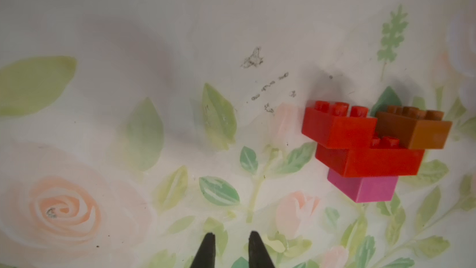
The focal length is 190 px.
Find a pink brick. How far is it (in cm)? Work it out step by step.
Location: (374, 188)
Edge pixels: (360, 202), (363, 177)
Span in pixels = sqrt((363 - 360)^2 + (202 - 177)^2) = 25 px
True span ≈ 1.9 cm
Depth = focal length * true span / span in pixels = 190 * 1.9 / 25 = 14.4 cm
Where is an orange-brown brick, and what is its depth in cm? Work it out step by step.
Location: (420, 129)
Edge pixels: (409, 148), (415, 107)
Span in pixels = sqrt((415 - 409)^2 + (148 - 107)^2) = 41 px
True span ≈ 2.9 cm
Depth = focal length * true span / span in pixels = 190 * 2.9 / 41 = 13.4 cm
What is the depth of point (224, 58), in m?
0.125
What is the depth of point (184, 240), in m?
0.155
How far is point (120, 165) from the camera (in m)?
0.130
